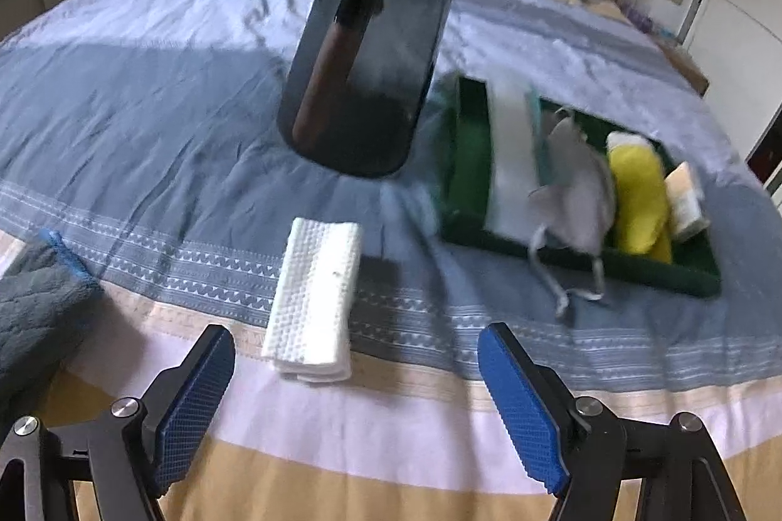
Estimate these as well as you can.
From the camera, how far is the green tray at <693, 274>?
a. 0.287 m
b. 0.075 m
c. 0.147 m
a

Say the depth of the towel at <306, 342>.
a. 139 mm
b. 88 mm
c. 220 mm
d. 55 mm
c

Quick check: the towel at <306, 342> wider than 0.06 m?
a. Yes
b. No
b

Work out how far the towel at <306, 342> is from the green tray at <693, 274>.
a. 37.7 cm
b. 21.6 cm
a

